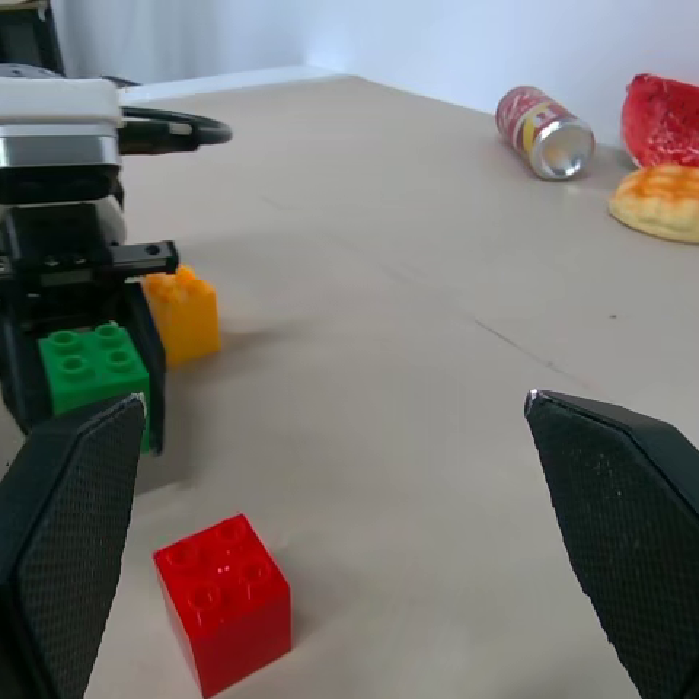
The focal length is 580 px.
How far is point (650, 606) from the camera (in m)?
0.069
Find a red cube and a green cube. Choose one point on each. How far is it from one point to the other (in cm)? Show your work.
Red cube: at (224, 589), depth ≈ 15.8 cm
Green cube: at (95, 364), depth ≈ 20.0 cm
Difference in the image plane ≈ 7.8 cm
Depth difference = 20.0 - 15.8 = 4.2 cm
Straight-line distance = √(difference in the image plane² + depth difference²) = √(7.8² + 4.2²) = 8.9 cm
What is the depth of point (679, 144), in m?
0.525
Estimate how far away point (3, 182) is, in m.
0.190
